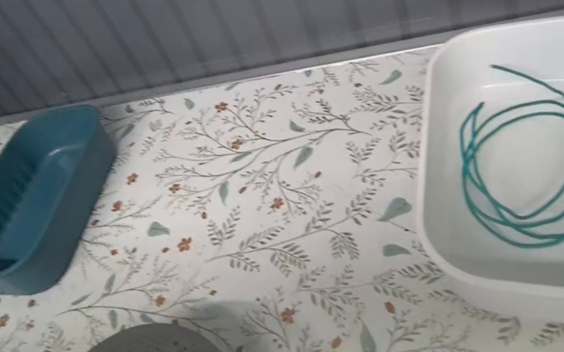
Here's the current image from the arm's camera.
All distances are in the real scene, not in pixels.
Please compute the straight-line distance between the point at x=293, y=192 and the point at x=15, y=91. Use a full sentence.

The direct distance between the point at x=293, y=192 and the point at x=15, y=91 works out to 60.2 centimetres.

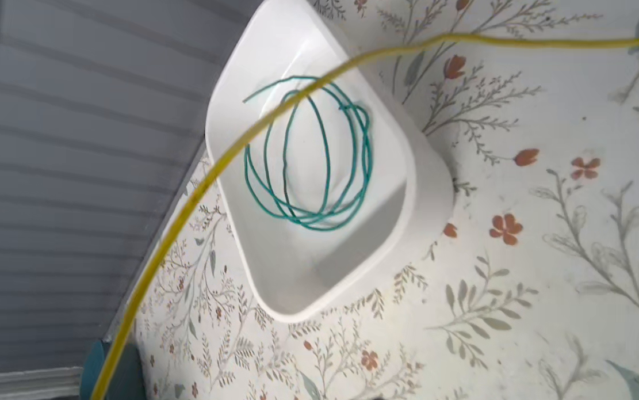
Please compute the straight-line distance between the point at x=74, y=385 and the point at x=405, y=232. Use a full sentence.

The direct distance between the point at x=74, y=385 and the point at x=405, y=232 works out to 97.4 centimetres.

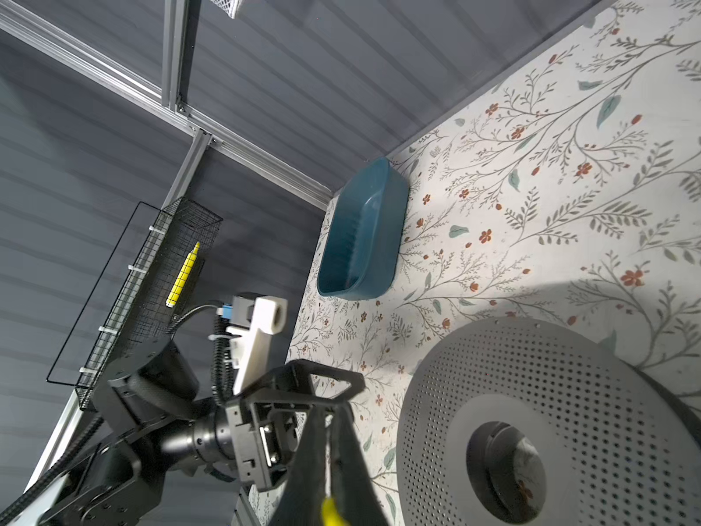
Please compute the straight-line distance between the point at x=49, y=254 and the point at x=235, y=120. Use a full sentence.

The direct distance between the point at x=49, y=254 and the point at x=235, y=120 works out to 47.1 centimetres.

